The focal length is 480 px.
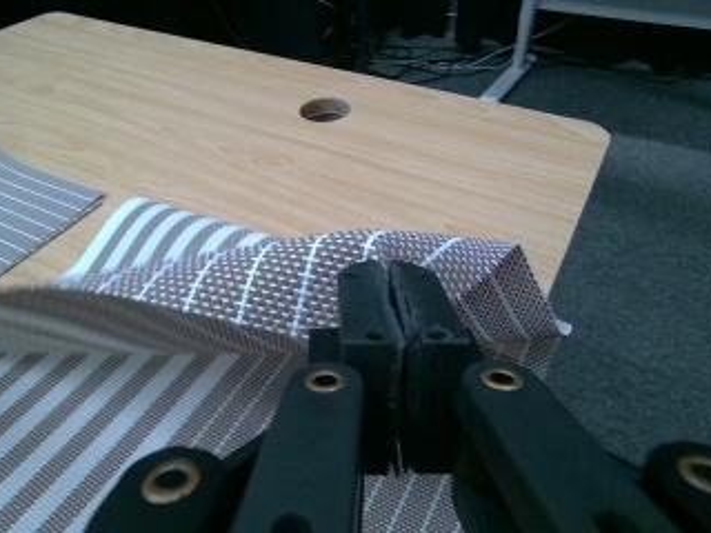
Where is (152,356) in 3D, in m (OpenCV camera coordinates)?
(-0.117, 0.052, 0.274)

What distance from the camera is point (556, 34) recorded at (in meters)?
1.932

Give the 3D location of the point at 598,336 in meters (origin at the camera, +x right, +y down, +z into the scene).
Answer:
(0.520, 0.150, 1.044)

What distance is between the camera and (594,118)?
1648 millimetres

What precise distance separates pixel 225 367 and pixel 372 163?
21.4cm

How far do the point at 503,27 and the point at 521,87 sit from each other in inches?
13.95

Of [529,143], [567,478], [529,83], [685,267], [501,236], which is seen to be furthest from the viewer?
[529,83]

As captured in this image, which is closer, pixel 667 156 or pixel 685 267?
pixel 685 267

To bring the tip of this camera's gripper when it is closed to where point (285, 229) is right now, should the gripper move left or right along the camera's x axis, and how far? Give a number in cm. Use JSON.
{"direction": "left", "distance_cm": 5.6}

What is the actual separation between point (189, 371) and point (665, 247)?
4.235ft

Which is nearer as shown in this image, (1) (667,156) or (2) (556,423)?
(2) (556,423)

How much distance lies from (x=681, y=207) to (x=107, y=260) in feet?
4.768

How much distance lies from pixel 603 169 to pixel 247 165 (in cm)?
135.2

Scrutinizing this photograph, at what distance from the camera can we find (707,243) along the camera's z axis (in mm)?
1226

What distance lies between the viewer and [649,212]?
1.317m

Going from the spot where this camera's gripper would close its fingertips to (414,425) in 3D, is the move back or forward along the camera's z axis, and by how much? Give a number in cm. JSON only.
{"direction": "back", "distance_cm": 3.3}

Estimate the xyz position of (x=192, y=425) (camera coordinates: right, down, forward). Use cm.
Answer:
(-8.4, 8.1, 24.3)

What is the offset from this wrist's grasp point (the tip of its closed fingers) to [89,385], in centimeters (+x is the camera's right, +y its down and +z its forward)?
(-15.3, 5.7, 14.9)

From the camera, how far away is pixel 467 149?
412mm

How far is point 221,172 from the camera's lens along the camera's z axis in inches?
15.75

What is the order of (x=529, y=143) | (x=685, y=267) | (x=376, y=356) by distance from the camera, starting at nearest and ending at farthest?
(x=376, y=356)
(x=529, y=143)
(x=685, y=267)

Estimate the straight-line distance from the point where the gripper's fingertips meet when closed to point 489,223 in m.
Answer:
0.253

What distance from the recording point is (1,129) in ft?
1.524

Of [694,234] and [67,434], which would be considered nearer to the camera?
[67,434]

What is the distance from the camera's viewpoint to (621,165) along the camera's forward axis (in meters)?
1.462

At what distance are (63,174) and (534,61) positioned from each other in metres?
1.951

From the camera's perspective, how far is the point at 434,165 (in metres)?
0.398
